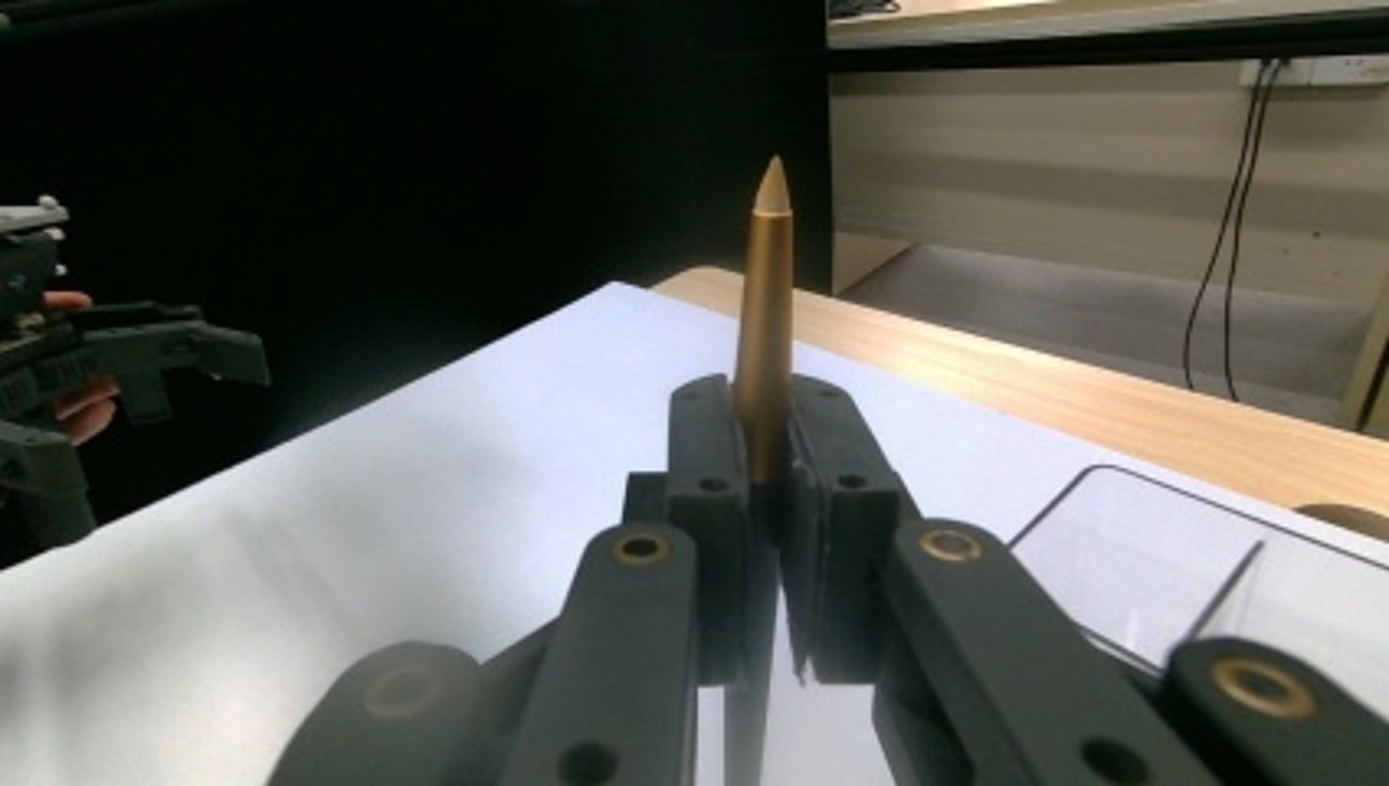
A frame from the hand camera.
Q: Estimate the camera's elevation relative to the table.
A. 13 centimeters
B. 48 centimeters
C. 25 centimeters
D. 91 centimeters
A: C
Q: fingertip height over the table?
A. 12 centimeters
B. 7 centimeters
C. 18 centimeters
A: C
